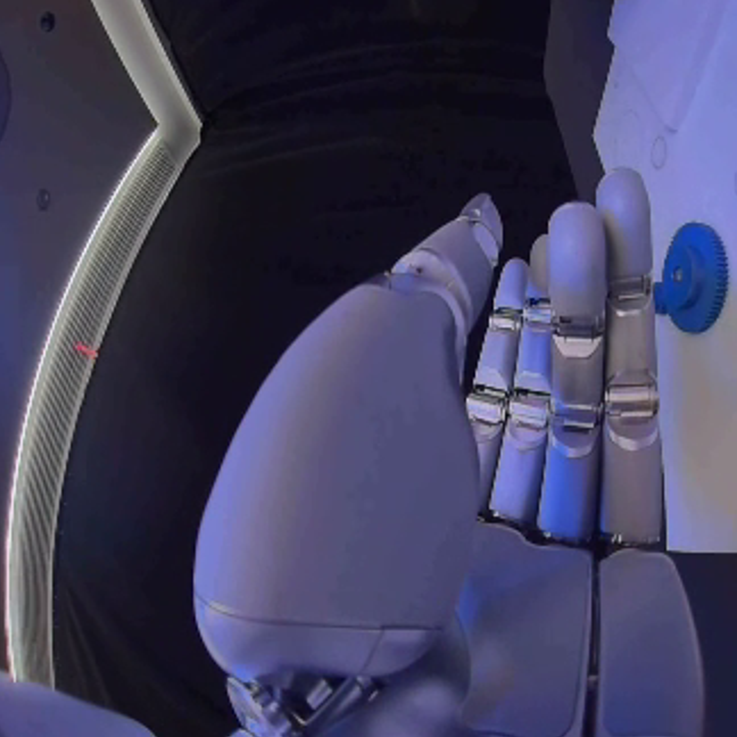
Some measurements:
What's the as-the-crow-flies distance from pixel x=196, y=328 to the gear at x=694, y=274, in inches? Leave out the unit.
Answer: 41.7
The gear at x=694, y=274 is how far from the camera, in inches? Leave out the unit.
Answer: 4.3
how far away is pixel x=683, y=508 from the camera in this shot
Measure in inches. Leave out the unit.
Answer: 5.2
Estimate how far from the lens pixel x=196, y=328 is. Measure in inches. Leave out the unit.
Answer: 34.7
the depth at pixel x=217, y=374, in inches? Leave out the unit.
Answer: 32.0
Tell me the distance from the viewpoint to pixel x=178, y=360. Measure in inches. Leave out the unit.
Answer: 34.3
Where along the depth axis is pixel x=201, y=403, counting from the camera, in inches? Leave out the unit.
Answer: 31.7
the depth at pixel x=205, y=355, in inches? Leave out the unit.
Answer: 33.1
